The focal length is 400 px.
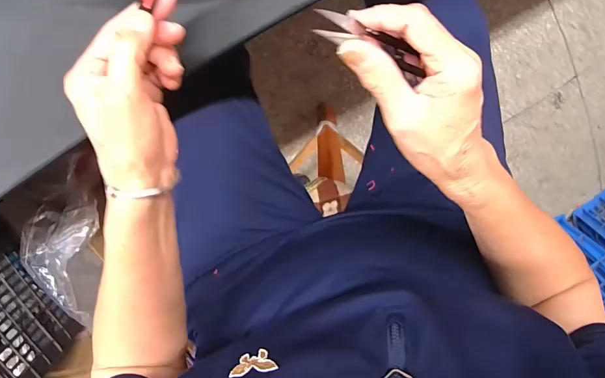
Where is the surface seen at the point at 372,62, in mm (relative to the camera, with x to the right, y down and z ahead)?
(42, -71, 220)

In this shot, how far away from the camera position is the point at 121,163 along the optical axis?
0.227m

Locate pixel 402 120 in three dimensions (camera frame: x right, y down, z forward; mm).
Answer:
(61, -39, 233)

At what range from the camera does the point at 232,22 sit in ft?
0.910

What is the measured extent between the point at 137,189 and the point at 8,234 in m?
0.738

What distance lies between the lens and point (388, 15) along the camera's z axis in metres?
0.218

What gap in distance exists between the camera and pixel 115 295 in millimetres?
280

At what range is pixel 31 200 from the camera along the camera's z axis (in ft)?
2.534

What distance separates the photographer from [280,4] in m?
0.274

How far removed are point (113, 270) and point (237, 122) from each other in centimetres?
20.1

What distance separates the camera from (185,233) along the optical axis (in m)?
0.408

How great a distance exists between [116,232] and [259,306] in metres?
0.165

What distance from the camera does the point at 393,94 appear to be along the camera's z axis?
22.7 centimetres

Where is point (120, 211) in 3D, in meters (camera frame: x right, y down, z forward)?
(-0.119, 0.018, 0.245)

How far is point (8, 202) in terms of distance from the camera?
750mm
